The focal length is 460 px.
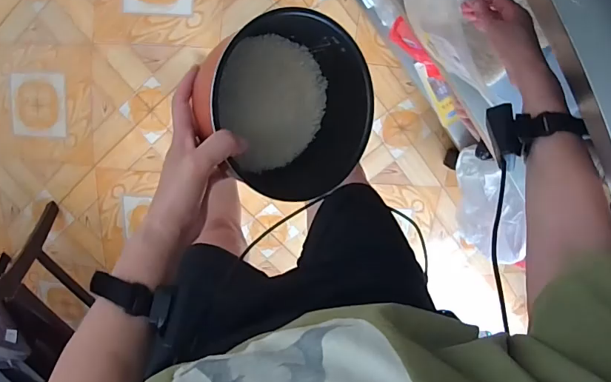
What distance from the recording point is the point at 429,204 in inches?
54.68

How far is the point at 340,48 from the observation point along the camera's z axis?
48.6 centimetres

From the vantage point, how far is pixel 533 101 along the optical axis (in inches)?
17.84

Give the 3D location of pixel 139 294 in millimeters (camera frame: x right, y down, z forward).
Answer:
(-144, 90, 367)

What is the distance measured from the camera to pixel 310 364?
28.3cm

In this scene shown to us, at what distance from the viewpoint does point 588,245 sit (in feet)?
1.14

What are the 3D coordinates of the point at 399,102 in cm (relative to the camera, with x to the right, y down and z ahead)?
(27.2, -25.4, 127.8)

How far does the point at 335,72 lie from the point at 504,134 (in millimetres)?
206

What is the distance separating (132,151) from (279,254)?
1.750 feet

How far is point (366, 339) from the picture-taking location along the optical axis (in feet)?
0.93

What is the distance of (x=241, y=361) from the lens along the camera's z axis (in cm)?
29.5

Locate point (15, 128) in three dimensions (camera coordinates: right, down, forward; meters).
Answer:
(-0.850, -0.165, 1.125)

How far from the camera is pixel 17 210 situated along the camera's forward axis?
4.065 feet

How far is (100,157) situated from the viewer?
1.20 metres
